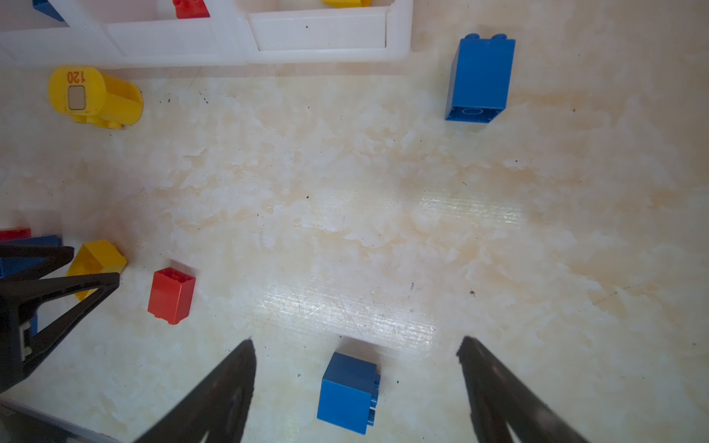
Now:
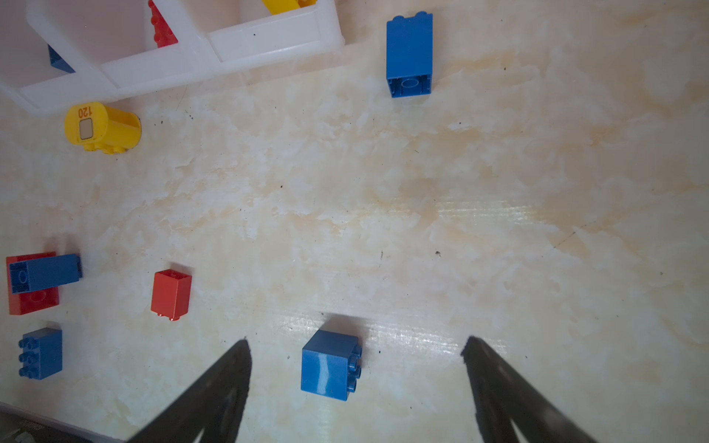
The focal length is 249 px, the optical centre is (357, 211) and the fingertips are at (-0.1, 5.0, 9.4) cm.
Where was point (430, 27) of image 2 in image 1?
[510, 55]
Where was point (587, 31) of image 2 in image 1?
[669, 86]
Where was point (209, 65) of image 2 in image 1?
[244, 51]
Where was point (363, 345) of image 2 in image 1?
[381, 374]
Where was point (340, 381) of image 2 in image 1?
[361, 416]
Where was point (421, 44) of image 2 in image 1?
[497, 73]
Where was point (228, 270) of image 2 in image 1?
[238, 278]
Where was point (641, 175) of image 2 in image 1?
[694, 245]
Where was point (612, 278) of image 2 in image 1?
[645, 342]
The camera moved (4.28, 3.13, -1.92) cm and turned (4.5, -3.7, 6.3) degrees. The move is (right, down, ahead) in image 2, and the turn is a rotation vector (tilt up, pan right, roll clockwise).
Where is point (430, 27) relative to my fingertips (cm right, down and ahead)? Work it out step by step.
Same point in image 1: (510, 55)
Lens distortion: small
With the camera's turn undone = (510, 55) rotated by (-4.5, 3.7, -6.3) degrees = (508, 59)
Disparity in x = 508 - 430 = 78 px
Pixels from centre = 508 - 357 = 151 px
Depth = (focal length * move right - pixels from centre * move ahead) / disparity = (249 * 4.28 - 151 * (-1.92)) / 78 = (1065.72 - (-289.92)) / 78 = 1355.64 / 78 = 17.4 cm
Right of the camera: about 5.1 cm
Down from the camera: about -12.1 cm
Offset = (right, down, depth) - fingertips = (5.1, -12.1, 17.4) - (-0.1, 5.0, 9.4) = (5.2, -17.1, 8.0) cm
If I closed now, would that point be between the fingertips? no
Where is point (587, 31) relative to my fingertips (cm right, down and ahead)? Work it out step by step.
Same point in image 1: (669, 86)
Lens distortion: small
With the camera's turn undone = (669, 86) rotated by (-4.5, 3.7, -6.3) degrees = (683, 65)
Disparity in x = 683 - 587 = 96 px
Pixels from centre = 683 - 357 = 326 px
Depth = (focal length * move right - pixels from centre * move ahead) / disparity = (249 * 4.28 - 326 * (-1.92)) / 96 = (1065.72 - (-625.92)) / 96 = 1691.64 / 96 = 17.6 cm
Right of the camera: about 16.4 cm
Down from the camera: about -11.9 cm
Offset = (right, down, depth) - fingertips = (16.4, -11.9, 17.6) - (-0.1, 5.0, 9.4) = (16.5, -16.9, 8.2) cm
If I closed now, would that point be between the fingertips? no
